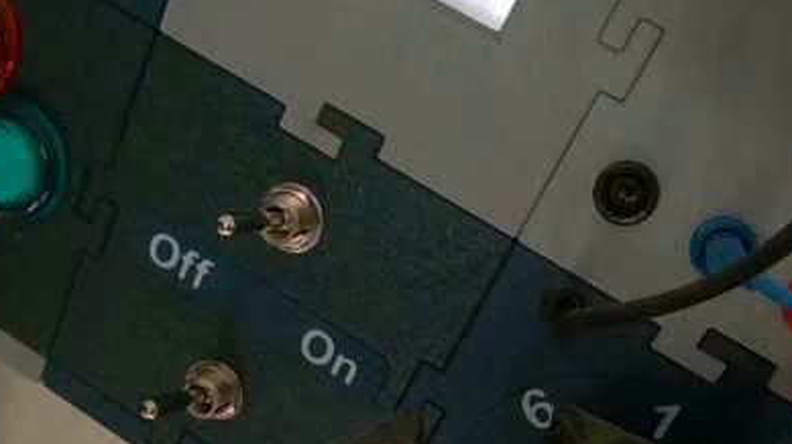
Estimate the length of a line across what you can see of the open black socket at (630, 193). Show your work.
Physical span ~ 1.4 cm
Endpoints: (593, 193), (660, 193)
Span in the image = 660 - 593 = 67 px
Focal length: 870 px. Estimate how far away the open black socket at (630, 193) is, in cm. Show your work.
Distance from the camera = focal length * physical span / span in the image = 870 * 1.4 / 67 = 18.2 cm
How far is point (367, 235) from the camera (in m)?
0.205
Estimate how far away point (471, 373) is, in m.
0.206
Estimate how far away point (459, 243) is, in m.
0.198
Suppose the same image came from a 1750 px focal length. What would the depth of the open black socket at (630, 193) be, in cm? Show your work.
Distance from the camera = focal length * physical span / span in the image = 1750 * 1.4 / 67 = 36.6 cm
